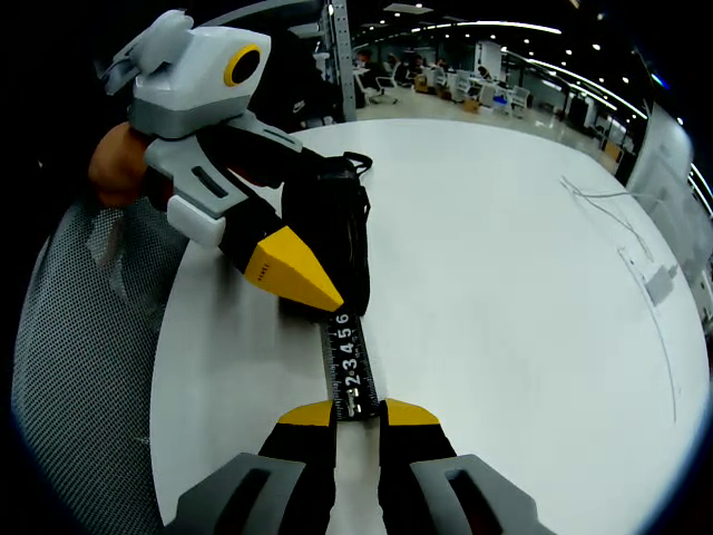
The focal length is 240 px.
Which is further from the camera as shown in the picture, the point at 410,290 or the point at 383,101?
the point at 383,101

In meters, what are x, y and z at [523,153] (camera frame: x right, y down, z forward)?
(0.331, -0.264, 0.338)

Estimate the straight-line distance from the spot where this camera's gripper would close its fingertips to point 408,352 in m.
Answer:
0.036

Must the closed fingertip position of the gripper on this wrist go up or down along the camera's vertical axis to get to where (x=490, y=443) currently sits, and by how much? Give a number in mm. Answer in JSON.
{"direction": "down", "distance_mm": 35}

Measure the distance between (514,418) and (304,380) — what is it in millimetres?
138

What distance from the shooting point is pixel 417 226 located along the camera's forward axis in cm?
20.6

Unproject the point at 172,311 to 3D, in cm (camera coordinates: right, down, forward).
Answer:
(-17.8, 2.7, 17.1)

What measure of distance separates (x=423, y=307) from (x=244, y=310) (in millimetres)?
135

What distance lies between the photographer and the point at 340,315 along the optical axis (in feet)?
0.478

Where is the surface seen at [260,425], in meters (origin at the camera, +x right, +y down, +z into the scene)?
(-0.062, 0.088, 0.118)

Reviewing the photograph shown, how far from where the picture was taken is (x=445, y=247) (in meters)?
0.191

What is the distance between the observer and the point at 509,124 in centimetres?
238.7

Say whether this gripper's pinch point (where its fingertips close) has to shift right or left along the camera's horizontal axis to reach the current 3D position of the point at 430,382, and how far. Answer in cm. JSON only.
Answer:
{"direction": "right", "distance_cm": 3.9}

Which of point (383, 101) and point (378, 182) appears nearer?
point (378, 182)

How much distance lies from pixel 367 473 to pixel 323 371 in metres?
0.069

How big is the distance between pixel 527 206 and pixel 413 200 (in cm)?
15.3

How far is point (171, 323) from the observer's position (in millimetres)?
163

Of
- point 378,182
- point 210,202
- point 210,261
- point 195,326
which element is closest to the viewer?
point 210,202

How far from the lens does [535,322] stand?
0.145 metres

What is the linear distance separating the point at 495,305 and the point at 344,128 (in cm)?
41.4

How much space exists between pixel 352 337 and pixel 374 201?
15.1 centimetres

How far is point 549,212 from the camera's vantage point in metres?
0.224

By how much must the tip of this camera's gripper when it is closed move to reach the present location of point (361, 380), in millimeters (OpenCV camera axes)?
(-3, -13, -14)

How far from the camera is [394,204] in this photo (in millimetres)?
226

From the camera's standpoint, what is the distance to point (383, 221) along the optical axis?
21.2 cm

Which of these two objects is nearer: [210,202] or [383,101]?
[210,202]

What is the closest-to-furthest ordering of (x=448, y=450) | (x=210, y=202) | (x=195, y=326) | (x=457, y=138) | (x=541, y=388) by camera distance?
(x=448, y=450) → (x=210, y=202) → (x=541, y=388) → (x=195, y=326) → (x=457, y=138)
